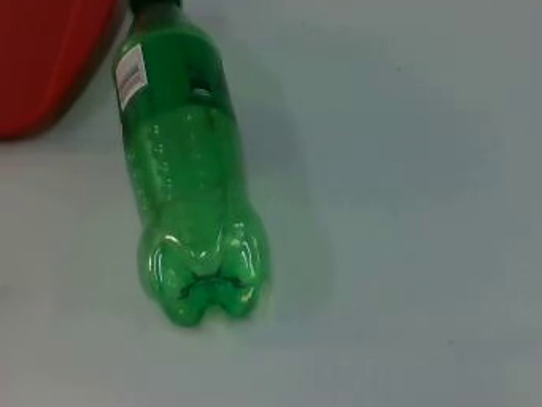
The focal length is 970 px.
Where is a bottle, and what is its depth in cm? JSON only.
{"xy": [202, 256], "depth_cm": 44.7}
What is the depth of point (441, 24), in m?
0.621
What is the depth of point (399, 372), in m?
0.457
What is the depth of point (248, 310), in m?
0.479
